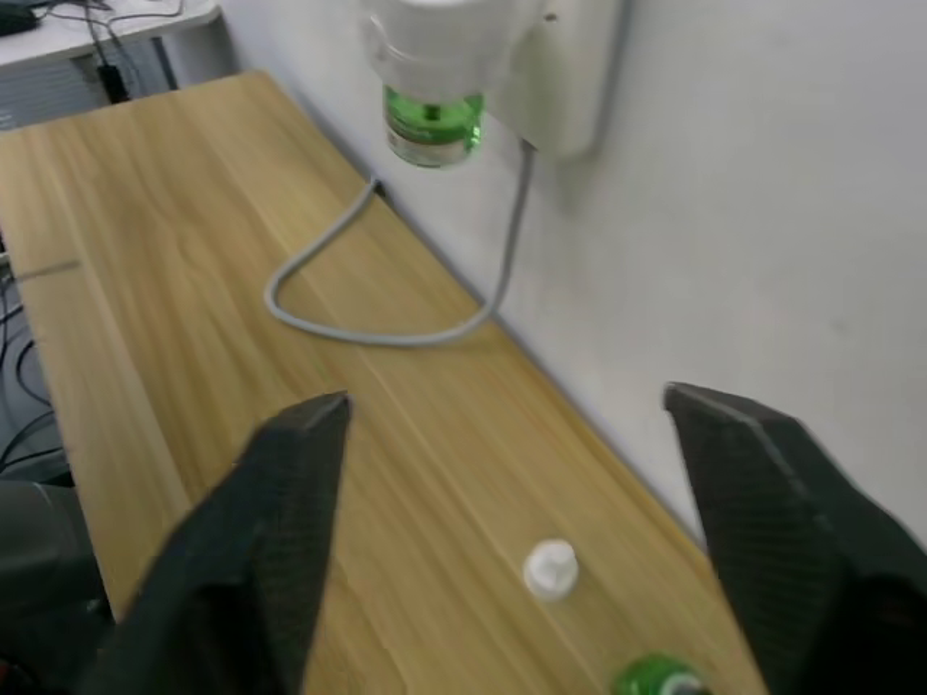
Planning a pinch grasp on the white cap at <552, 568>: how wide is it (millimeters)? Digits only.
29
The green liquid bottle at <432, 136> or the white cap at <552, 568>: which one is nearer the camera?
green liquid bottle
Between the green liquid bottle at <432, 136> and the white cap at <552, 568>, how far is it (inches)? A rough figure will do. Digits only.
9
